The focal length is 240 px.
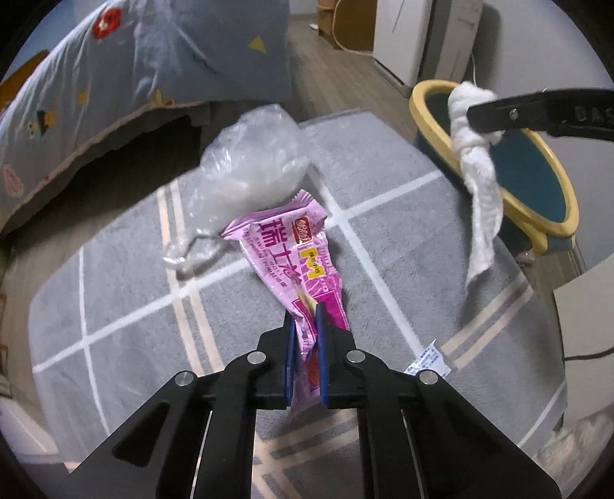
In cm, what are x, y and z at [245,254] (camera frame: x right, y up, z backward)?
(-3.3, 0.0, -12.3)

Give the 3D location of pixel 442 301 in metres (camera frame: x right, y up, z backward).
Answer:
(0.090, -0.032, -0.137)

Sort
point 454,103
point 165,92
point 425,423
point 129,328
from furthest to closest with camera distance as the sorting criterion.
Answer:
point 165,92 → point 129,328 → point 454,103 → point 425,423

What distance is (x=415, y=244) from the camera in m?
0.156

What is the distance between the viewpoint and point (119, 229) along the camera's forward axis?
170 mm

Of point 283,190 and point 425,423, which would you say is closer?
point 425,423

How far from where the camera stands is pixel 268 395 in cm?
6.4

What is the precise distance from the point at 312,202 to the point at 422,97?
192mm

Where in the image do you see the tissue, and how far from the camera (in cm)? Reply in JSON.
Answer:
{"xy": [476, 154], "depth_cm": 10.7}

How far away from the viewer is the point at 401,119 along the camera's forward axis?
0.590 metres

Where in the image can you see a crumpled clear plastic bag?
(253, 165)

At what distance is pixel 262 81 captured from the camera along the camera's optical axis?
334 mm

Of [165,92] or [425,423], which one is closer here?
[425,423]

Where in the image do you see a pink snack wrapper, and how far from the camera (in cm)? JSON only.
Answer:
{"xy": [286, 251], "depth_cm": 13.1}

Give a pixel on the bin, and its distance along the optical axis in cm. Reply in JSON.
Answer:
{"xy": [422, 92], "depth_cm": 19.7}

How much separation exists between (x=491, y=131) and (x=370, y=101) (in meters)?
0.700

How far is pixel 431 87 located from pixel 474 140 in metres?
0.182

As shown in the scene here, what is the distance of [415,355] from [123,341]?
8.20 inches

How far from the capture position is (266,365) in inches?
2.92

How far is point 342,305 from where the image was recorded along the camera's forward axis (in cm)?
14.2

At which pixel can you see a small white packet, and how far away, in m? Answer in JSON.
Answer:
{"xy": [428, 359], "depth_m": 0.114}

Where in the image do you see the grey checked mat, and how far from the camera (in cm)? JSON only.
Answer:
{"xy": [127, 292], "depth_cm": 14.8}

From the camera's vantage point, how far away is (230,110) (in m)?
0.412
